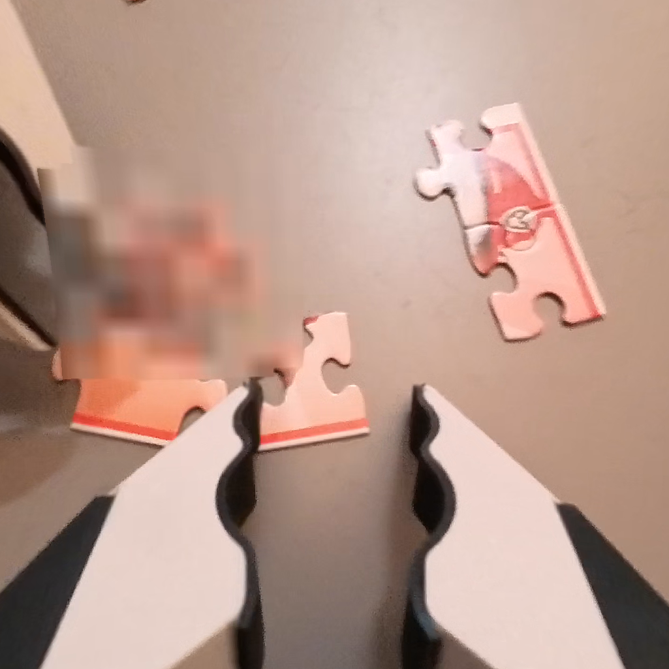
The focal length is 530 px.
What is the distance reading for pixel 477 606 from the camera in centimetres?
6.7

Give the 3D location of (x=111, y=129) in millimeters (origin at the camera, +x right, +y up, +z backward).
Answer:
(-75, 65, -195)

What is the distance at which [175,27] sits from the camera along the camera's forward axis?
8.33 inches

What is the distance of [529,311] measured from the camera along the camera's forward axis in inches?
6.63

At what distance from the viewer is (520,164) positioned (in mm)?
189

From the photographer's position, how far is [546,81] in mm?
203

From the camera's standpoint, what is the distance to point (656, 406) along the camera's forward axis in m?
0.157

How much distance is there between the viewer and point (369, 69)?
0.205 meters

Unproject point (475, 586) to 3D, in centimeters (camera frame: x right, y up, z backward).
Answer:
(2.1, -3.7, -7.0)

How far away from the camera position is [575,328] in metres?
0.168

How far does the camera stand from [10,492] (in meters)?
0.148
